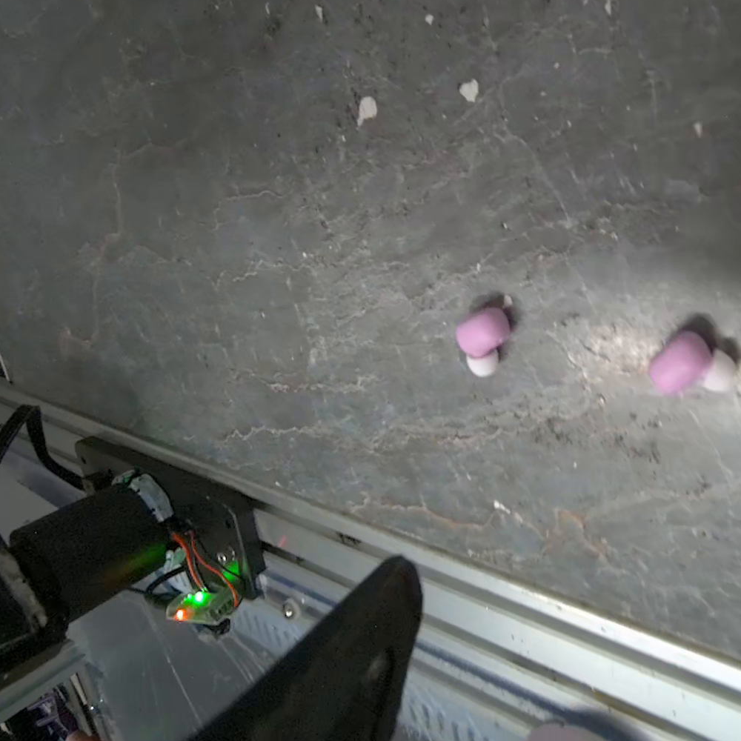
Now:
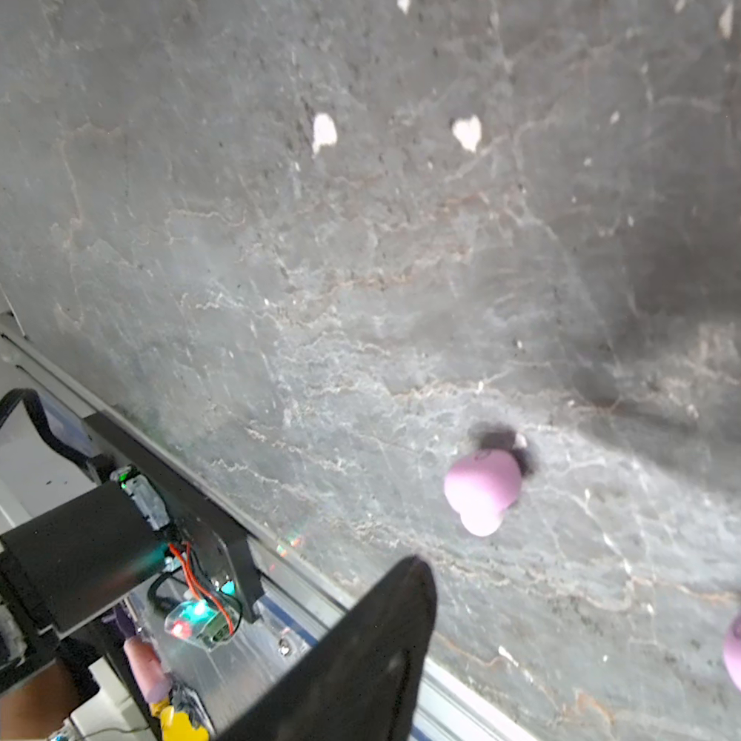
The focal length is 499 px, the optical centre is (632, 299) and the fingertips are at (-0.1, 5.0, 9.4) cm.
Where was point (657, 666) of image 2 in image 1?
[611, 451]
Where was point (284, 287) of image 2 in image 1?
[322, 237]
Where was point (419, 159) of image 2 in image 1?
[436, 114]
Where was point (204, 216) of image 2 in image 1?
[254, 197]
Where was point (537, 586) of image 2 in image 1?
[523, 423]
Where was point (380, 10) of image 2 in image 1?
[413, 25]
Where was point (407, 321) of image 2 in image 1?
[424, 233]
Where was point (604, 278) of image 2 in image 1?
[556, 164]
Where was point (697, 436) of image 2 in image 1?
[618, 252]
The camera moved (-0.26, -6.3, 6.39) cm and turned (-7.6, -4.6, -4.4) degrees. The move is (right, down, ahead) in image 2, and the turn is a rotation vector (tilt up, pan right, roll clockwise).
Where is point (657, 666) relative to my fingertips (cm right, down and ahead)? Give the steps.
In image 1: (611, 451)
Lens distortion: small
With the camera's turn undone = (611, 451) rotated by (7.6, 4.6, 4.4) degrees = (642, 381)
Disparity in y = 381 − 666 = -285 px
Pixels from centre = 381 − 299 = 82 px
Depth = (focal length × move down − pixels from centre × move ahead) ÷ disparity = (499 × (-6.3) − 82 × 6.39) ÷ (-285) = (-3143.7 − 523.98) ÷ (-285) = -3667.68 ÷ (-285) = 12.9 cm
Right of the camera ≈ 0.7 cm
Down from the camera ≈ 9.0 cm
Offset = (right, down, depth) − fingertips = (0.7, 9.0, 12.9) − (-0.1, 5.0, 9.4) = (0.8, 4.0, 3.5) cm
Between the fingers? no
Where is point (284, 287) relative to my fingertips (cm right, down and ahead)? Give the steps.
In image 1: (322, 237)
Lens distortion: small
With the camera's turn undone = (322, 237) rotated by (7.6, 4.6, 4.4) degrees = (375, 151)
Disparity in y = 151 − 287 = -136 px
Pixels from centre = 151 − 299 = -148 px
Depth = (focal length × move down − pixels from centre × move ahead) ÷ disparity = (499 × (-6.3) − (-148) × 6.39) ÷ (-136) = (-3143.7 − (-945.72)) ÷ (-136) = -2197.98 ÷ (-136) = 16.2 cm
Right of the camera = (x − centre x) × depth ÷ focal length = (284 − 632) × 16.2 ÷ 499 = -11.3 cm
Down from the camera = (y − centre y) × depth ÷ focal length = (287 − 299) × 16.2 ÷ 499 = -0.4 cm
Offset = (right, down, depth) − fingertips = (-11.3, -0.4, 16.2) − (-0.1, 5.0, 9.4) = (-11.2, -5.4, 6.8) cm
Between the fingers? no
